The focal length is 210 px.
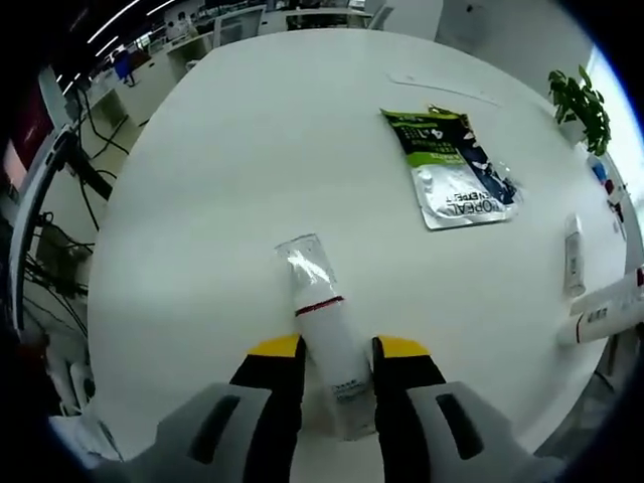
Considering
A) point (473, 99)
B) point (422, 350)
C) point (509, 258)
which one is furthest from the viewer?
point (473, 99)

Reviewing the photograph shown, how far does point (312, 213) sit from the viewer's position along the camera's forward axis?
0.16 metres

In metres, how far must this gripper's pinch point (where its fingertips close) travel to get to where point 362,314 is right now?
0.03

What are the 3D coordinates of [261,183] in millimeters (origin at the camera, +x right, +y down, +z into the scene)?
(-57, -51, 175)

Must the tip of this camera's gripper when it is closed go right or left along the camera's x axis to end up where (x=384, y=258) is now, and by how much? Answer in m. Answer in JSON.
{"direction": "right", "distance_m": 0.044}

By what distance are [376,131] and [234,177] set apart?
0.500 ft

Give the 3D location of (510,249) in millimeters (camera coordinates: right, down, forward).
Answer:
(177, 7, 150)

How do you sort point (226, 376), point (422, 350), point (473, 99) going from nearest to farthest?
point (422, 350), point (226, 376), point (473, 99)

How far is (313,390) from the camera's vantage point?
4.45 inches

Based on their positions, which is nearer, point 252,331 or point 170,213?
point 252,331

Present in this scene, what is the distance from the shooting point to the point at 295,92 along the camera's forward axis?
0.794 ft

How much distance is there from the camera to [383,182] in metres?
0.17

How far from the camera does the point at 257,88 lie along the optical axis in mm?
255

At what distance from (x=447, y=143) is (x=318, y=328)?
0.23 m

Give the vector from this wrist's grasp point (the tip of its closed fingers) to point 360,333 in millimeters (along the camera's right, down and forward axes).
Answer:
(24, 8, 4)

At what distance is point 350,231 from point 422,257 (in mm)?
57

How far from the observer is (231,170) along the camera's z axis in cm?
18.3

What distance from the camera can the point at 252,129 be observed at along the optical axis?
20.8 centimetres

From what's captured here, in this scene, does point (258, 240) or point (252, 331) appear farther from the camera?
point (258, 240)

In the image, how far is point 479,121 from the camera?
0.23 m

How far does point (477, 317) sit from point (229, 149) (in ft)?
0.91

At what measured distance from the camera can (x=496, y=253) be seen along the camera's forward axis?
0.487 feet

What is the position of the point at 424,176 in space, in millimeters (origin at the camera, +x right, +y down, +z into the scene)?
(89, -60, 174)

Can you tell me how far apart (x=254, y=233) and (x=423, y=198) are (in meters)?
0.14

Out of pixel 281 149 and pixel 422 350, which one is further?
pixel 281 149

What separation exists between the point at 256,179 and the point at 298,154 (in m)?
0.05

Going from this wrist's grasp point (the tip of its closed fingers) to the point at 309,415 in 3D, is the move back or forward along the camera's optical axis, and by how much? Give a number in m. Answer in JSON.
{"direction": "back", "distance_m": 0.019}
